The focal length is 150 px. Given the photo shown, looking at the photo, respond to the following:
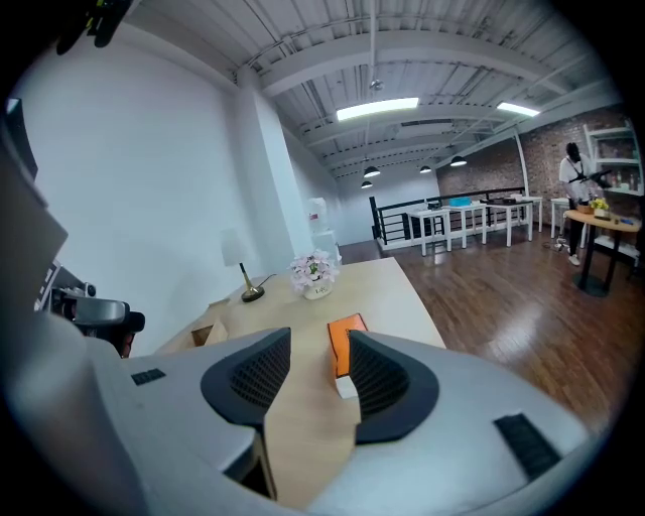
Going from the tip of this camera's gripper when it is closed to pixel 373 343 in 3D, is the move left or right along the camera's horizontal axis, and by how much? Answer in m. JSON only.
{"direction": "right", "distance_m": 0.039}

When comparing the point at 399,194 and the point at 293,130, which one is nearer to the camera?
the point at 293,130

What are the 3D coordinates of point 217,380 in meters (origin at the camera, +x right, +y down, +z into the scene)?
(-0.039, 0.048, 0.042)

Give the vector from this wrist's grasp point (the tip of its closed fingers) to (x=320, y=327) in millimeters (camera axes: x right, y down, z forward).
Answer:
(14, 168, 339)

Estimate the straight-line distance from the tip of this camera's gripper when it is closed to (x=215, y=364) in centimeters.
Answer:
6.9

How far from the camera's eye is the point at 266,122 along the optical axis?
1.160m

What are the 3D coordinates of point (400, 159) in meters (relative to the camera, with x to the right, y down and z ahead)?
(2.865, -3.351, 4.436)

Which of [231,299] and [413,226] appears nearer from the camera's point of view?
[231,299]

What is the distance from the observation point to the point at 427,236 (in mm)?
2920

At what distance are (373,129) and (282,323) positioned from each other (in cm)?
445.0

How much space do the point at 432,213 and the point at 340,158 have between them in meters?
3.434

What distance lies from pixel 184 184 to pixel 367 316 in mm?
1117

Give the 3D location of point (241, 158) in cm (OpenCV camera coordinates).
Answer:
(-69.6, -87.4, 115.4)

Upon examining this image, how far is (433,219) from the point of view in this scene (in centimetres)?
276.3

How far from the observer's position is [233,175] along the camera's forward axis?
1053 mm

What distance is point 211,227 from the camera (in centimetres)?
83.6

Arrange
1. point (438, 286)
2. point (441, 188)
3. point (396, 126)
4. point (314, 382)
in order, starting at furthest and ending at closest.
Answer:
point (441, 188) > point (396, 126) > point (438, 286) > point (314, 382)

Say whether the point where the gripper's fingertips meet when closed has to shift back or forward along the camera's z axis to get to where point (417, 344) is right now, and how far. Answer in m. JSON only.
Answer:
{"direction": "back", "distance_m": 0.039}

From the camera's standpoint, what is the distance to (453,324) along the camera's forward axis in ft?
3.254

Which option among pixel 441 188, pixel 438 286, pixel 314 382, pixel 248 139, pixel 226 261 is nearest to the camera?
pixel 314 382

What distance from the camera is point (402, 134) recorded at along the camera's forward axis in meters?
2.863

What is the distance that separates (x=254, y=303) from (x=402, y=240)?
11.725ft

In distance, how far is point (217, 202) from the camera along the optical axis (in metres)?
0.896

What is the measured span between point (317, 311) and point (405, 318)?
0.290m

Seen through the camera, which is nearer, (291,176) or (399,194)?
(291,176)

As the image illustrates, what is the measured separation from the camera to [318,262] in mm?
551

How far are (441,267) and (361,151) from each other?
160.27 inches
